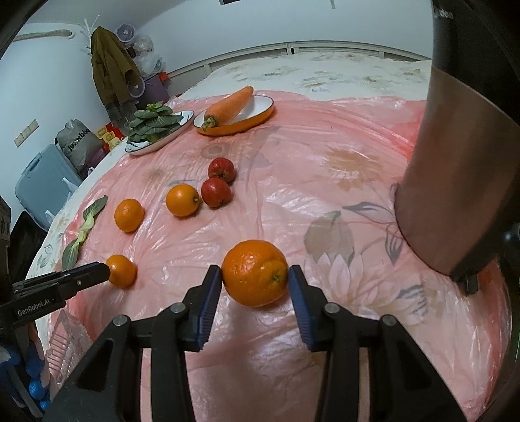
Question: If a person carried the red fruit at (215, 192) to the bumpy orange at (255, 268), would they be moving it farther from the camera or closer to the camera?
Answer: Closer.

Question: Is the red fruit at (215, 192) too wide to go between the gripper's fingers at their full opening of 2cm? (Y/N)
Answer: Y.

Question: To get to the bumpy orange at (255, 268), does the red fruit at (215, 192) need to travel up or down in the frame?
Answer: Down.

